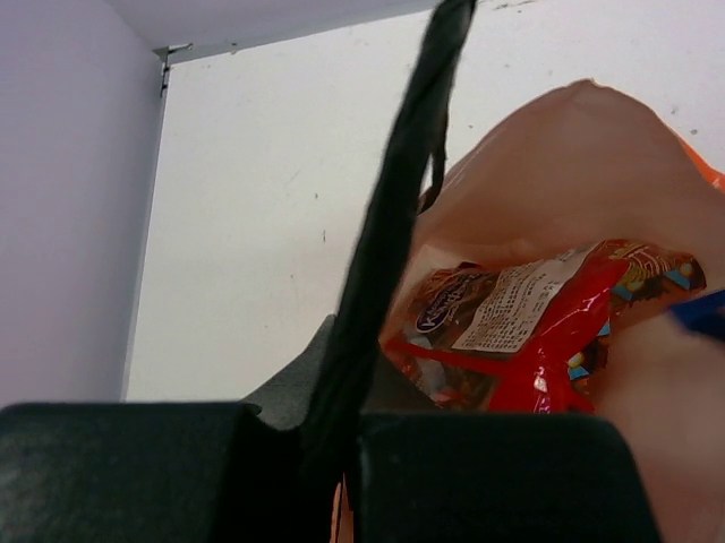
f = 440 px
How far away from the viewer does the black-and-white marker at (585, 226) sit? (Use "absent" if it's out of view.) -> absent
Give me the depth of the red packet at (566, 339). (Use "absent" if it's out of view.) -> 20.3 centimetres
